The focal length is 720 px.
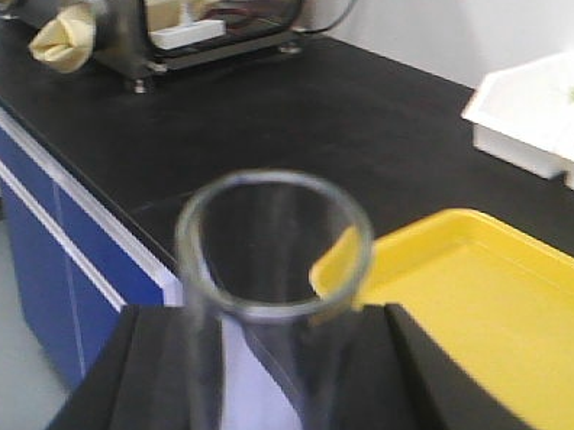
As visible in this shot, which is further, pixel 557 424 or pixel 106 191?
pixel 106 191

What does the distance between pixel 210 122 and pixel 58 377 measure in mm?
823

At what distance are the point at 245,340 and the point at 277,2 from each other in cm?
140.4

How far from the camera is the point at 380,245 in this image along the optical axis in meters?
0.816

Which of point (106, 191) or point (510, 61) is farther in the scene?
point (510, 61)

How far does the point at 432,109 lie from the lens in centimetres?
124.2

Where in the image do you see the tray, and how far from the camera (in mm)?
(519, 335), 740 mm

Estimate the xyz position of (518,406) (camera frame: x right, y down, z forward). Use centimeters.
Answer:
(20.3, 16.8, 65.7)

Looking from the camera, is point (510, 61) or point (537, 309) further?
point (510, 61)

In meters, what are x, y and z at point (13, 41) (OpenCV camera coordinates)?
(-0.598, -0.381, 1.526)

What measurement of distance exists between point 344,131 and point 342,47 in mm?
436

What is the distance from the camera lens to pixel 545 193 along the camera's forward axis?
996 millimetres

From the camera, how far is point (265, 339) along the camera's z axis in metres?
0.091

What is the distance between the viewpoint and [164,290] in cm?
94.0

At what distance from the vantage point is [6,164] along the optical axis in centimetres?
142.9

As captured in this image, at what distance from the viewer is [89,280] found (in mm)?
1218

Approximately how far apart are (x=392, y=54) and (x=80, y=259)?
74.1 centimetres

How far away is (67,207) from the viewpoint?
118.6cm
